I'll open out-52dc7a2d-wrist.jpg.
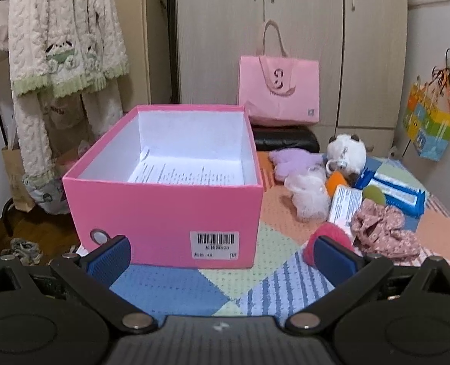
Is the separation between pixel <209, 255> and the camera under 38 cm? yes
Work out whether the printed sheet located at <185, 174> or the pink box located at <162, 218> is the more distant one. the printed sheet
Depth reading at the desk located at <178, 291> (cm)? 28.1 cm
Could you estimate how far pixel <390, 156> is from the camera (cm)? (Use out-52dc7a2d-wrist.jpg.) 124.4 cm
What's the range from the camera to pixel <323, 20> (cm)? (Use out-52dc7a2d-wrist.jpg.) 99.8 cm
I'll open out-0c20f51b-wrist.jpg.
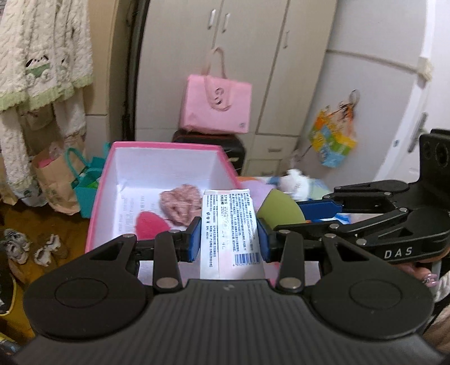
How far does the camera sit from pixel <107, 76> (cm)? 87.7 cm
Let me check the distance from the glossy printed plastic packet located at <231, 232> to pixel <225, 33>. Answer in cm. 100.7 cm
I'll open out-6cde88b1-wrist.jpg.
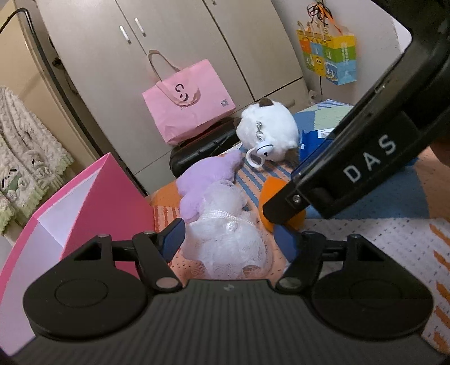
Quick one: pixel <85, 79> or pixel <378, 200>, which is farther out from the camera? pixel <85, 79>
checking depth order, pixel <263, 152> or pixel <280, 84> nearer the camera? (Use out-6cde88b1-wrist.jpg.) pixel <263, 152>
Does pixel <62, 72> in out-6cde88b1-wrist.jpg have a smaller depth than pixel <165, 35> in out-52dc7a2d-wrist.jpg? yes
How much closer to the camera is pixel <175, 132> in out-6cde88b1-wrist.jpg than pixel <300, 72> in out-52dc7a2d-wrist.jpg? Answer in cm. 23.0 cm
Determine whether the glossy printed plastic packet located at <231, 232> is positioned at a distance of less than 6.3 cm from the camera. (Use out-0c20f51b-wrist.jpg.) no
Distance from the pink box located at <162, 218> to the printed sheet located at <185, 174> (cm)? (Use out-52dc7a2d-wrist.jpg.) 23.1 cm
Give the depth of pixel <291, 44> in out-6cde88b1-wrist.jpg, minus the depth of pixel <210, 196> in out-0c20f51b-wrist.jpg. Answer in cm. 76.3 cm
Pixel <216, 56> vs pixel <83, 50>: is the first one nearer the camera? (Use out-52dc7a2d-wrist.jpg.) no
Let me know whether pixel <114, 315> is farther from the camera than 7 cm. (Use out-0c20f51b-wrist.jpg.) no
